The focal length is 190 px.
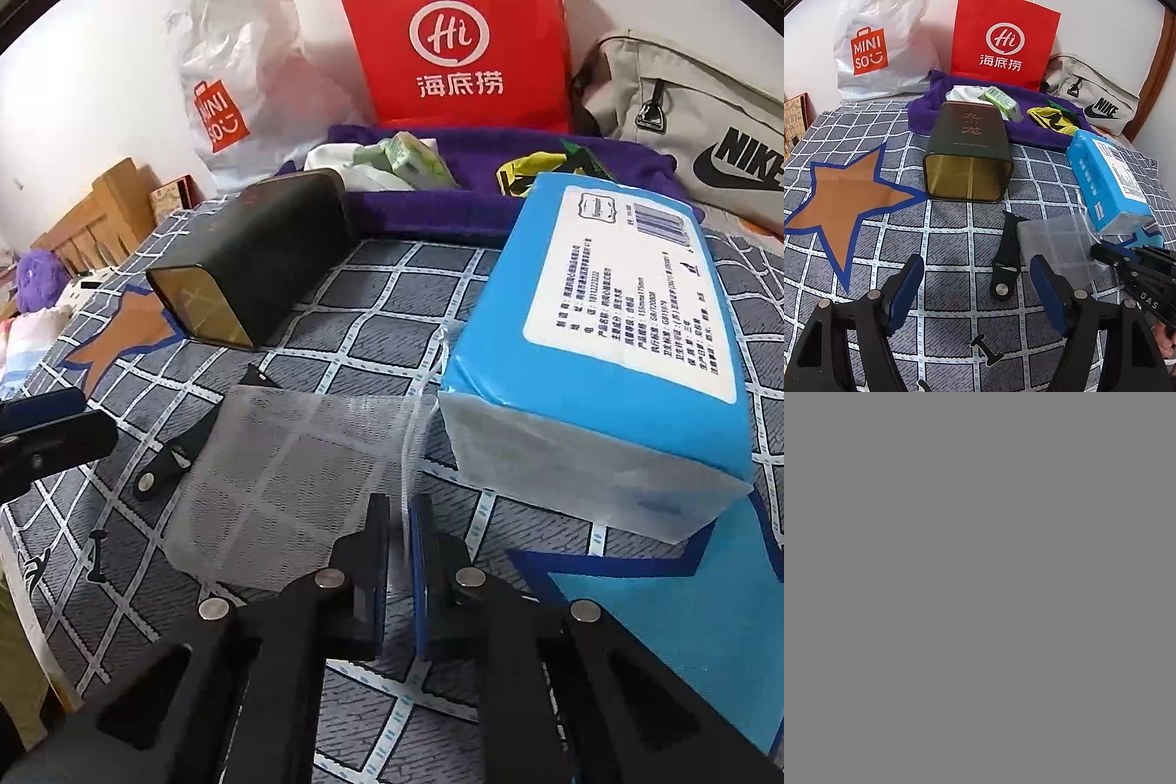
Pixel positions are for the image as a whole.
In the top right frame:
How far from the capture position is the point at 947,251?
15.7 cm

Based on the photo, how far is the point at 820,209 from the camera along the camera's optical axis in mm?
154

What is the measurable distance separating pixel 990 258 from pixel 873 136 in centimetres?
25.1

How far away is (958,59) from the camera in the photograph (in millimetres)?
342

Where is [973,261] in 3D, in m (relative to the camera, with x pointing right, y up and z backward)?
(-0.005, -0.057, -0.155)

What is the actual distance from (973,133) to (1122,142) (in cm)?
56.2

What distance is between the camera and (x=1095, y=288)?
152 mm

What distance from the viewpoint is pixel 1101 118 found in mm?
418

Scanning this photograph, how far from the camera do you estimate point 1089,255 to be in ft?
0.58

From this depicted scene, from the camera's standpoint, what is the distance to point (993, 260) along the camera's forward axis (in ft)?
0.52

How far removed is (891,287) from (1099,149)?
0.930 ft

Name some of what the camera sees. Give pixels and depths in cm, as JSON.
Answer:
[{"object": "black strap", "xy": [1007, 259], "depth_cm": 16.1}, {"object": "dark tin", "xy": [969, 157], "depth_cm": 15.1}]

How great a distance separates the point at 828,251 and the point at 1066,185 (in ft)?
0.99

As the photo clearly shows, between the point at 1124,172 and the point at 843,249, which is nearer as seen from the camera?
the point at 843,249

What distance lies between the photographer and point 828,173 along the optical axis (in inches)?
7.30

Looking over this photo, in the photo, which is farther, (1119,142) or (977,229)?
(1119,142)

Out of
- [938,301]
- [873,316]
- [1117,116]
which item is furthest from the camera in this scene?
[1117,116]

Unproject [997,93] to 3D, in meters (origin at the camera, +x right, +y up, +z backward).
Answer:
(0.030, 0.179, -0.285)
